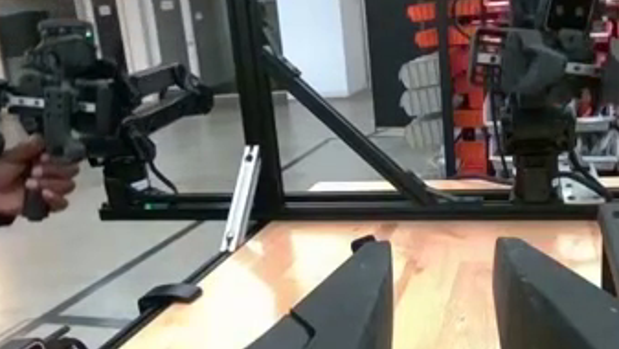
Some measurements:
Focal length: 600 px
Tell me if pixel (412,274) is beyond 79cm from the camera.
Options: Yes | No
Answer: No
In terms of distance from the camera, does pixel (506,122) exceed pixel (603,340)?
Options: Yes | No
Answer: Yes
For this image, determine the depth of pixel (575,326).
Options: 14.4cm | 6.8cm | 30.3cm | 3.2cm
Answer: 6.8cm
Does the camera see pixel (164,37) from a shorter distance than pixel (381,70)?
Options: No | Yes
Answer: No
